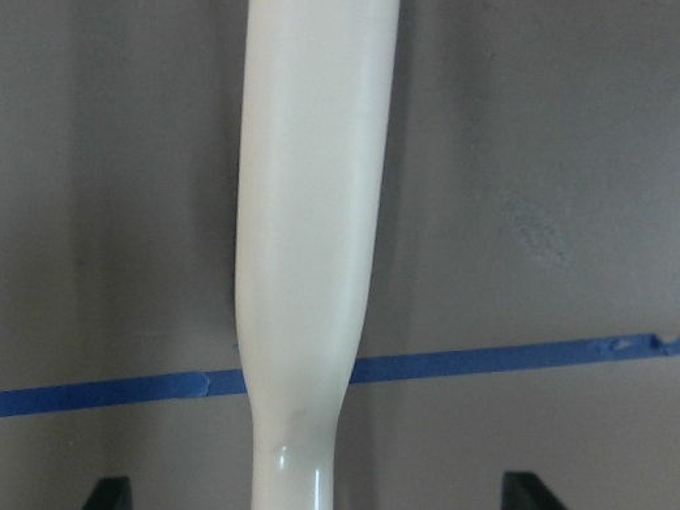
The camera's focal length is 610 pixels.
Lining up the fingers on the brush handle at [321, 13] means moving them 0.1cm right and 12.1cm up.
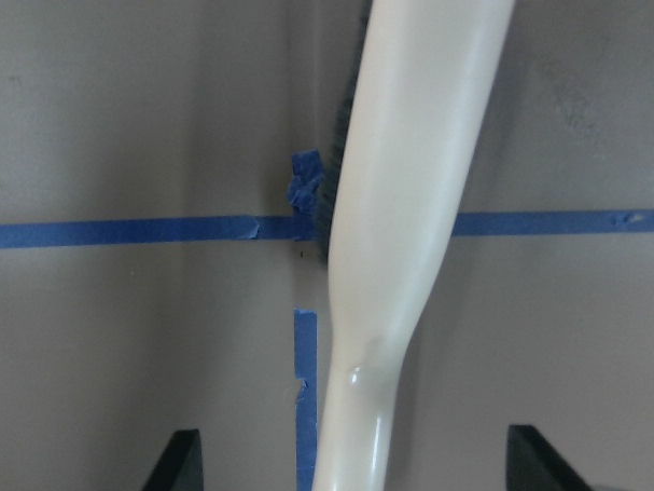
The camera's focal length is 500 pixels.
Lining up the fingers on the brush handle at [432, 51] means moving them 2.2cm right and 11.8cm up.
